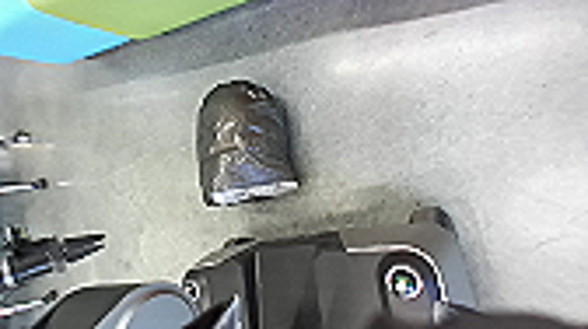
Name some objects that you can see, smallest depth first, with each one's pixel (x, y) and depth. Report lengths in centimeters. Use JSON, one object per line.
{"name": "black pointed tool", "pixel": [26, 260], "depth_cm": 58.6}
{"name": "dark plastic pouch", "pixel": [243, 148], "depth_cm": 78.5}

